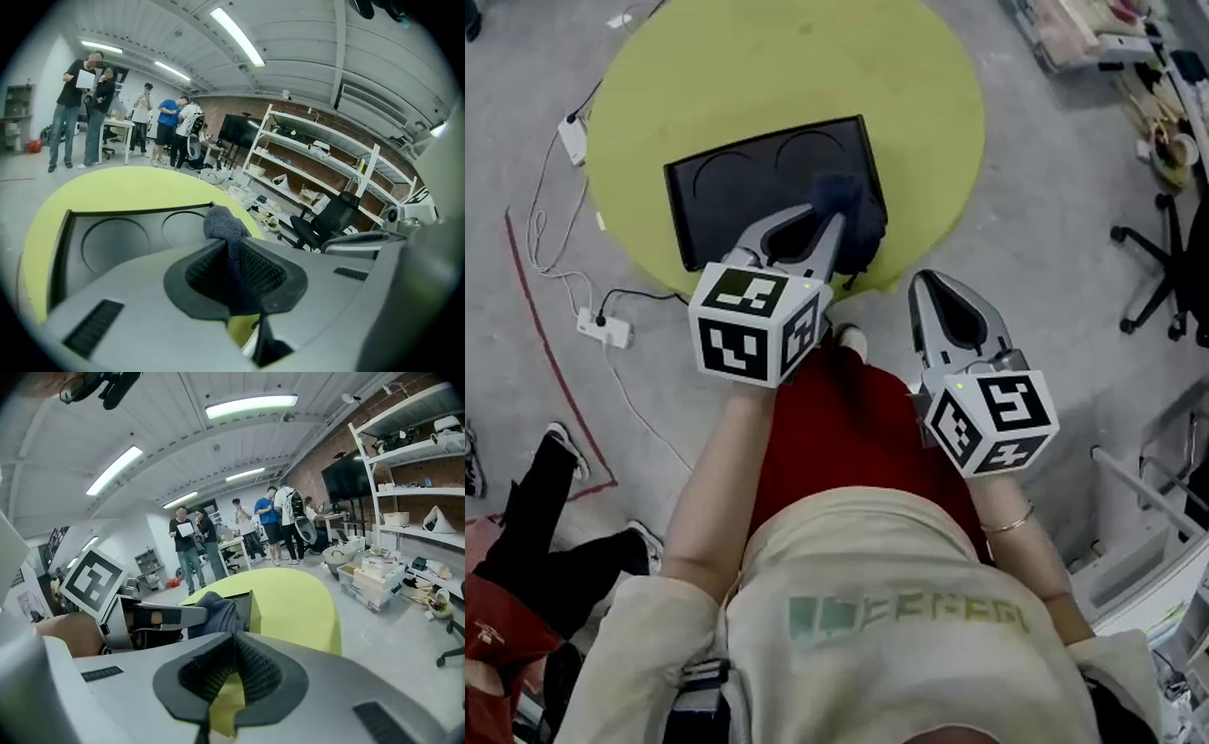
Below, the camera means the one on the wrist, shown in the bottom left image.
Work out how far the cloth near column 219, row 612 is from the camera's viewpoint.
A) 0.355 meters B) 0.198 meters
B) 0.198 meters
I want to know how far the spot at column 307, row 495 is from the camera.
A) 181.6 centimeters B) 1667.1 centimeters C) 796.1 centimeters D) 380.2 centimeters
D) 380.2 centimeters
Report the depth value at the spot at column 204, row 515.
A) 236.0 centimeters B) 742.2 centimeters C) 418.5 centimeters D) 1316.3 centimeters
A) 236.0 centimeters
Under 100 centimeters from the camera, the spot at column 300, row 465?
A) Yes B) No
B) No
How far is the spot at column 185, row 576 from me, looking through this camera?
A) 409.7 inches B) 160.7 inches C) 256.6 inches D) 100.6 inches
D) 100.6 inches
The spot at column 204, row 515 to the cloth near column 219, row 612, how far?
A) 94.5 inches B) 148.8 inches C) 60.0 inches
A) 94.5 inches
